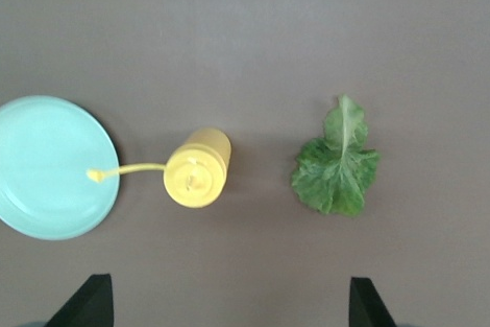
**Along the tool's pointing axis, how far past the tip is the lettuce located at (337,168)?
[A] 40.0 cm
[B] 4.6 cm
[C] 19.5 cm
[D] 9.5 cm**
A

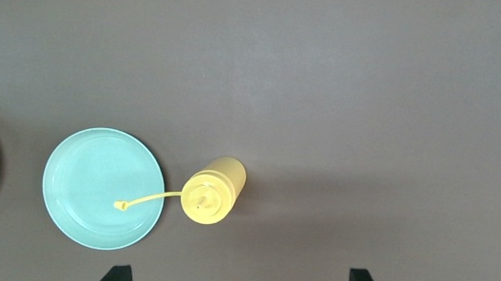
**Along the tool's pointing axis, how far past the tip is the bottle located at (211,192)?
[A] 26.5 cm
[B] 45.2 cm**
A

